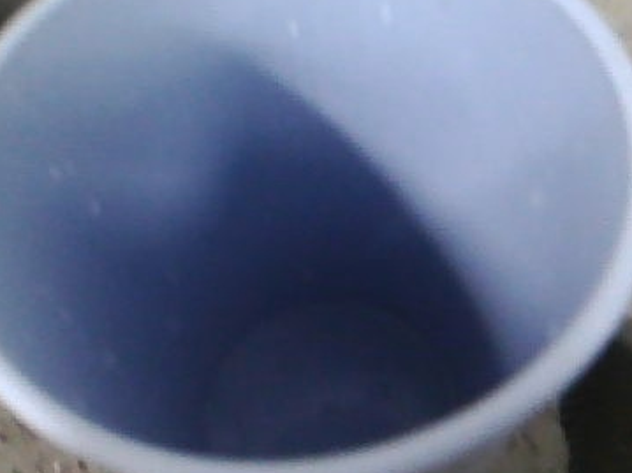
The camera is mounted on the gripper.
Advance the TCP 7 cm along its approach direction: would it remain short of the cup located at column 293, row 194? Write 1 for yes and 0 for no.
0

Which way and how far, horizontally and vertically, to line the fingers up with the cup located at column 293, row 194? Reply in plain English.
Getting the TCP in line with the cup located at column 293, row 194 takes 0.2 cm to the right and 0.4 cm up.

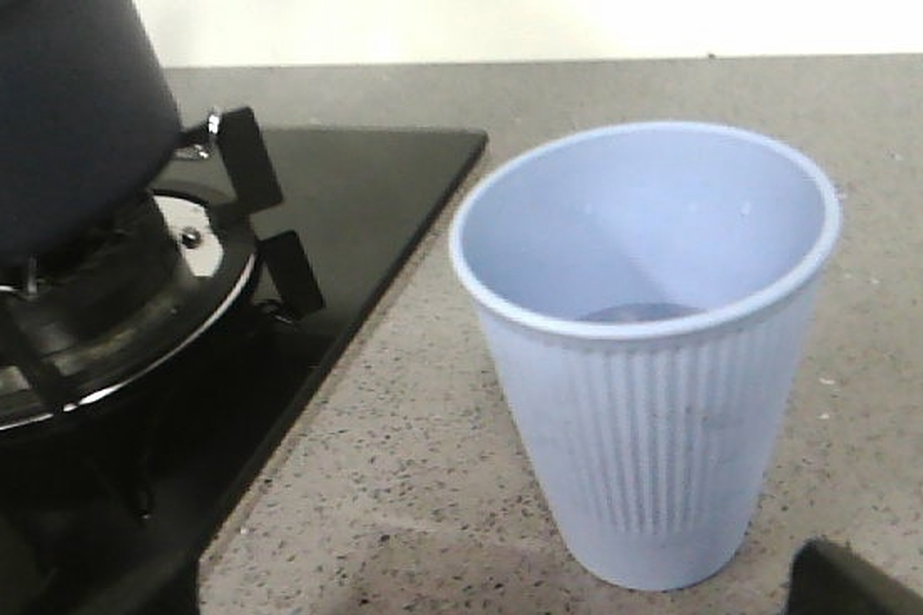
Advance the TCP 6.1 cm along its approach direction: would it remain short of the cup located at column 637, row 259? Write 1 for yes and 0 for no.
1

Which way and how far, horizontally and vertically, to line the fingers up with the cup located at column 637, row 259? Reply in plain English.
Getting the TCP in line with the cup located at column 637, row 259 takes 3.8 cm to the right and 2.5 cm up.

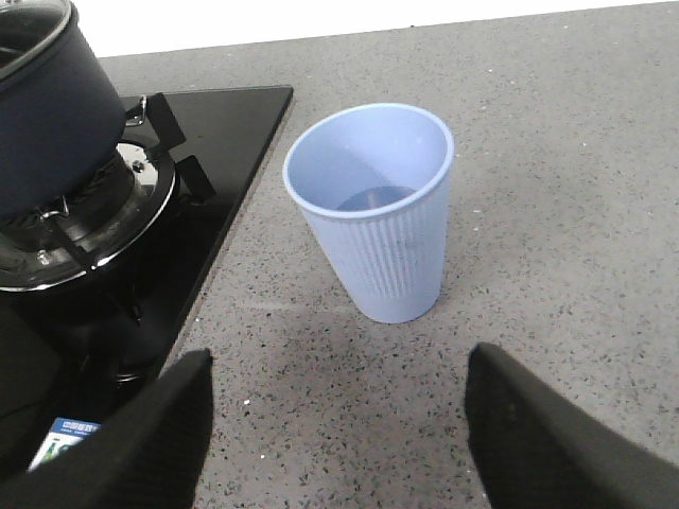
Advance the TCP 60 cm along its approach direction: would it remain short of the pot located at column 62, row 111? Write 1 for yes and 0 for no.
0

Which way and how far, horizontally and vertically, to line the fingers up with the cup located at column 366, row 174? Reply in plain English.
Getting the TCP in line with the cup located at column 366, row 174 takes 1.5 cm to the right and 0.5 cm up.

